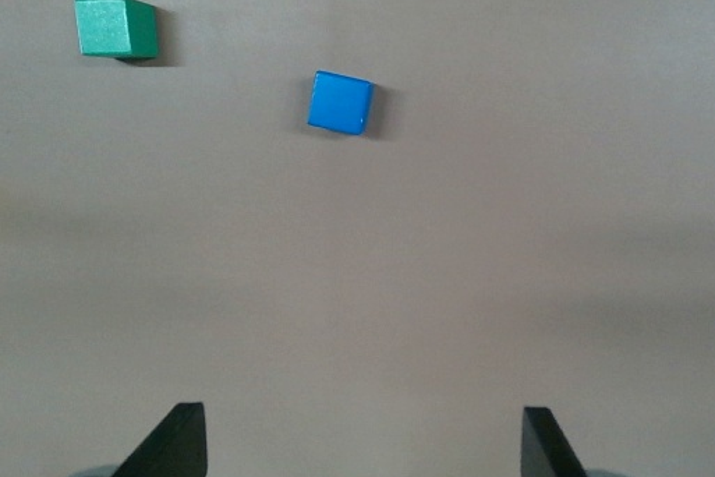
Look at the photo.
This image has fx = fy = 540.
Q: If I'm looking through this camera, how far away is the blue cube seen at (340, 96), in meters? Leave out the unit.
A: 0.489
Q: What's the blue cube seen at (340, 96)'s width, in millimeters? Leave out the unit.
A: 53
